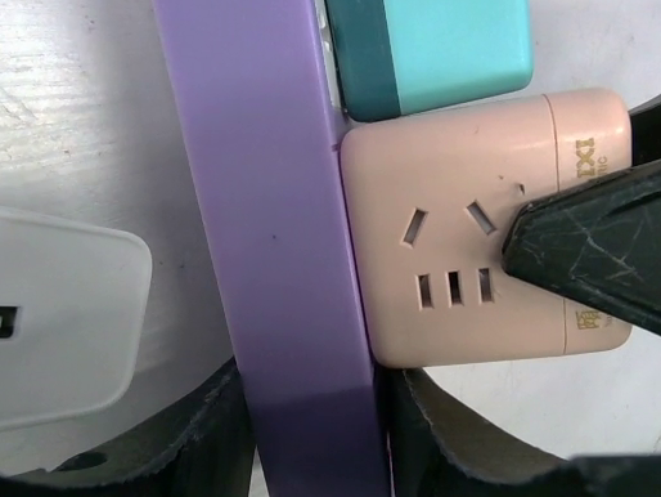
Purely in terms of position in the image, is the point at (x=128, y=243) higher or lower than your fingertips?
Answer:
higher
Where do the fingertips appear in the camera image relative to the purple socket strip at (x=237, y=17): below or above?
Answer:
below
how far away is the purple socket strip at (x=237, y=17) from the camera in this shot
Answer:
9.2 cm
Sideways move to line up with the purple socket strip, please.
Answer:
left 1.3 cm
